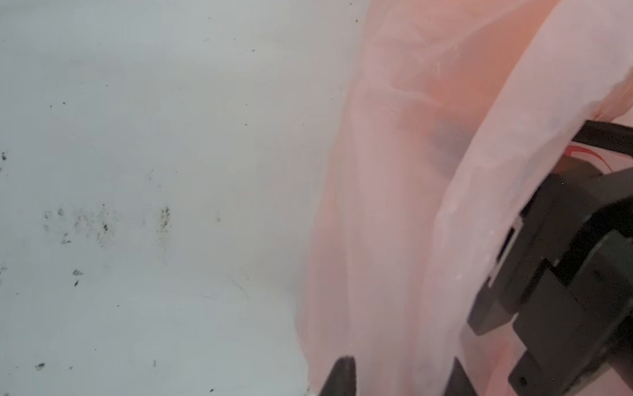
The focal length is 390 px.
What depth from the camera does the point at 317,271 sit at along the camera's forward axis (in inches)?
8.11

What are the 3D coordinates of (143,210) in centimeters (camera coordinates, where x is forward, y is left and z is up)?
(21.0, 7.9, -0.4)

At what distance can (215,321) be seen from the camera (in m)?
0.203

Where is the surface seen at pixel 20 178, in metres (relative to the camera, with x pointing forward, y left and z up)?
(0.211, 0.131, 0.010)

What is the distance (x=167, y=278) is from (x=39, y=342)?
5.2 centimetres

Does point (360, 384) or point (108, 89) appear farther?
point (108, 89)

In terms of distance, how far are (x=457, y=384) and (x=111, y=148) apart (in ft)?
0.634

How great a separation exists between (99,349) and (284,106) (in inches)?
5.24

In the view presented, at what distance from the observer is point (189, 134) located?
0.216 metres

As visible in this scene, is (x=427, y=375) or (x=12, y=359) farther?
(x=12, y=359)

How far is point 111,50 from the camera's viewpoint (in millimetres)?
221

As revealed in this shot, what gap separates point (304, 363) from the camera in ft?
0.657

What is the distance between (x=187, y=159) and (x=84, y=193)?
0.046 m

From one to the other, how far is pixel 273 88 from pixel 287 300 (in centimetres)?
10.5

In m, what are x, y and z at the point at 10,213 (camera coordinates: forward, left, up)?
(0.209, 0.133, -0.004)

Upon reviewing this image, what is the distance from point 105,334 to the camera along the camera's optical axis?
20.2 centimetres

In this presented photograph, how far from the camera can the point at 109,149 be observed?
0.702 feet

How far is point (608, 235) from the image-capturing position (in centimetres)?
8.9

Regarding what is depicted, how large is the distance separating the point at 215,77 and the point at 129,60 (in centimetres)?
4.2

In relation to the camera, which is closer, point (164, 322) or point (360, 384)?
point (360, 384)

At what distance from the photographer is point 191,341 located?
202mm
